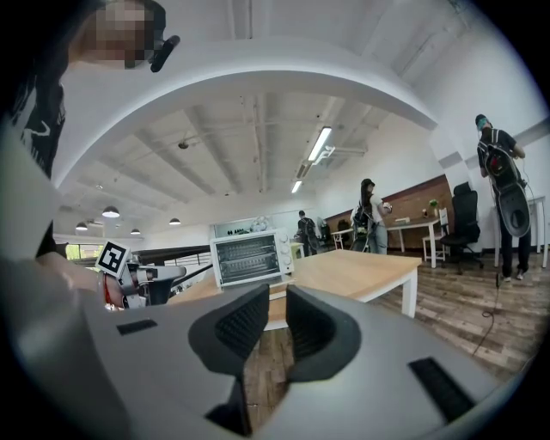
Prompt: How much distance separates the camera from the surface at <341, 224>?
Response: 492.9 cm

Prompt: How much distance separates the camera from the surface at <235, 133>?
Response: 285.5 cm

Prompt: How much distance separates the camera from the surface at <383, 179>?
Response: 270.2 cm

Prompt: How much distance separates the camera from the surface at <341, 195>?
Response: 464.5 cm

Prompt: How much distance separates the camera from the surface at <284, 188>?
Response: 656.1 cm

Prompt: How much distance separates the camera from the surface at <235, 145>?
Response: 331.1 cm

